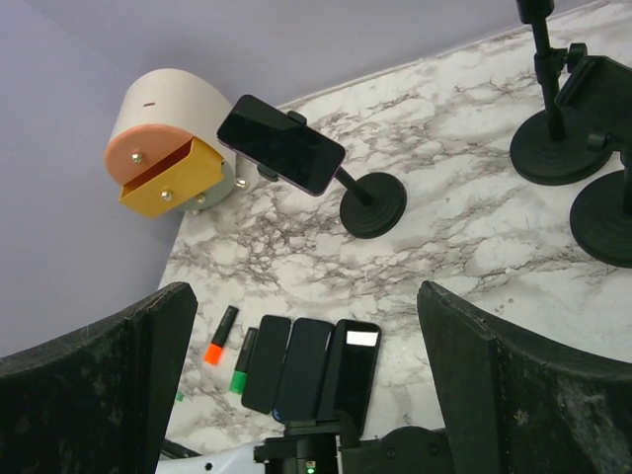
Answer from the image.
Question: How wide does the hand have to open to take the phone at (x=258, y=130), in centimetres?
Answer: 6.7 centimetres

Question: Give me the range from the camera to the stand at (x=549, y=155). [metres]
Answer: 0.470 metres

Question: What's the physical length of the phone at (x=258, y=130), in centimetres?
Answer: 14.5 centimetres

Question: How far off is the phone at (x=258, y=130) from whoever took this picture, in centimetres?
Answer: 45.8 centimetres

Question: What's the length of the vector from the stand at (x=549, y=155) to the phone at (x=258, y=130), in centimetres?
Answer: 35.6 centimetres

